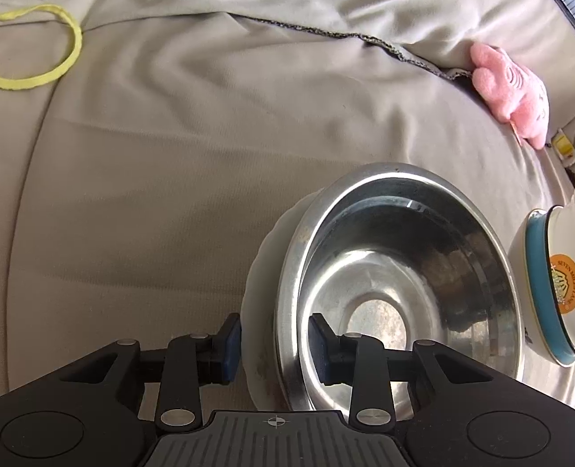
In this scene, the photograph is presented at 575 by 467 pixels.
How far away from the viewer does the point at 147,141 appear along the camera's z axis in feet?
0.723

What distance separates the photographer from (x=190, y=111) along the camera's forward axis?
0.241m

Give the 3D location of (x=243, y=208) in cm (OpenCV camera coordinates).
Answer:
(-2.9, -1.7, 22.1)

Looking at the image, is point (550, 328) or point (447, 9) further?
point (447, 9)

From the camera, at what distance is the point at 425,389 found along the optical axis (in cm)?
7.1

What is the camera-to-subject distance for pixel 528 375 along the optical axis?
0.848 ft

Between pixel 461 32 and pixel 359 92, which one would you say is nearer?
pixel 359 92

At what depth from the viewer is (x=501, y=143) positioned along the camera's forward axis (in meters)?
0.430

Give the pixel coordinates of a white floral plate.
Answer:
(263, 275)

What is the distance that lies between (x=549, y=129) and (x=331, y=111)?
2.433ft

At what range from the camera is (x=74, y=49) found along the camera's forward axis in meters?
0.242

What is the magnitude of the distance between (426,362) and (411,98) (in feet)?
1.182

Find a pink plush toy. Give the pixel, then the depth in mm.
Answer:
[513, 85], 430 mm

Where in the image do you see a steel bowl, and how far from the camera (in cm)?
[398,284], 19.1 cm

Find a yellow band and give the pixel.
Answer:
(35,80)

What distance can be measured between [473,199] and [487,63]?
12.02 inches

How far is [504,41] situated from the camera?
17.20 inches

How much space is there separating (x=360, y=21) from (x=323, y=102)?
0.199 m

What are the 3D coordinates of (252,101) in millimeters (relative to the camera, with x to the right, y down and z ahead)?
(-29, -111, 264)

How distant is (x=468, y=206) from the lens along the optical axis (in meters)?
0.171

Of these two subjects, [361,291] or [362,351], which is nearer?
[362,351]
